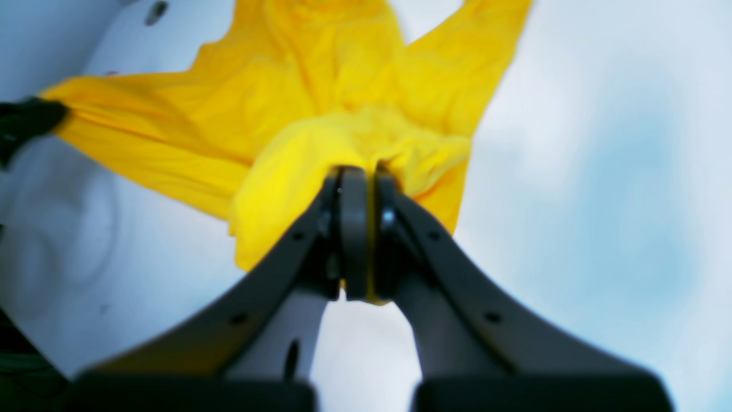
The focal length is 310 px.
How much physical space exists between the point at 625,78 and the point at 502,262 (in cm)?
19.0

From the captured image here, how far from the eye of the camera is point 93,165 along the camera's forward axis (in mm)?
559

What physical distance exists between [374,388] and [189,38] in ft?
2.23

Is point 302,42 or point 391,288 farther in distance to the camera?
point 302,42

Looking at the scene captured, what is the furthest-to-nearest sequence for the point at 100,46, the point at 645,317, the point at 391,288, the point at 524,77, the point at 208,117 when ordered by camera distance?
the point at 100,46, the point at 208,117, the point at 524,77, the point at 645,317, the point at 391,288

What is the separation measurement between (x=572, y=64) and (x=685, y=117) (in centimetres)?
9.6

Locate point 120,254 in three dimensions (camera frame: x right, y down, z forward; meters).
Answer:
(-0.345, 0.068, 0.436)

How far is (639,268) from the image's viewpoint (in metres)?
0.21

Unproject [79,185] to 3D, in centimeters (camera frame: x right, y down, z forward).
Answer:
(-51.3, -3.7, 55.3)

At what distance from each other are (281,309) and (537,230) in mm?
240

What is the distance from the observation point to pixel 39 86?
0.76 meters

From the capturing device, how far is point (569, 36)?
0.30 metres

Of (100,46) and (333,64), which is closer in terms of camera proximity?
(333,64)

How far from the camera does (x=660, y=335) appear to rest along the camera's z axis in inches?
7.86

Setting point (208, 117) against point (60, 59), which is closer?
point (208, 117)

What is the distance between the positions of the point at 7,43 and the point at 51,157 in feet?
1.08

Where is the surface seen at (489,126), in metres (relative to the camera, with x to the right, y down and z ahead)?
(0.115, -0.076, 0.295)

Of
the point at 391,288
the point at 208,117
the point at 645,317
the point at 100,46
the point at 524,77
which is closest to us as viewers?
the point at 391,288

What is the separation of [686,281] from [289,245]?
0.27 m

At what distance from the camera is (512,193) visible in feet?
0.87

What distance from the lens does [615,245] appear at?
0.740ft

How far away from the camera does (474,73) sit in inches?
12.58

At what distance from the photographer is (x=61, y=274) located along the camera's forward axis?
475 millimetres
